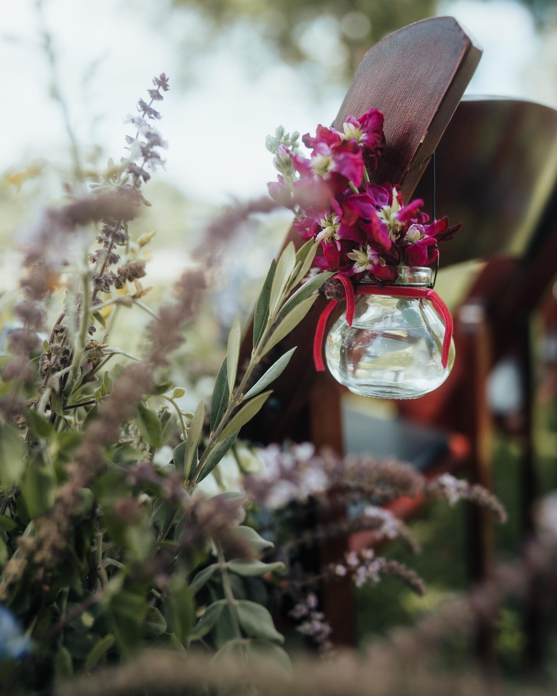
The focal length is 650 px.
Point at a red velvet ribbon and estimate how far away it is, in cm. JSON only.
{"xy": [380, 292], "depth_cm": 40.8}
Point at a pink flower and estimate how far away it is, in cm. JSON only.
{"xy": [331, 159], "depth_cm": 36.5}
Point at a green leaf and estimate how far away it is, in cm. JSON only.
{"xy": [263, 305], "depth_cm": 40.5}
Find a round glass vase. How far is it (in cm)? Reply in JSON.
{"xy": [390, 344], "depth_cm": 40.7}
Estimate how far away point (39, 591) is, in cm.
31.2
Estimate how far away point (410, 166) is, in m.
0.40
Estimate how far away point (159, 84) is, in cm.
37.0
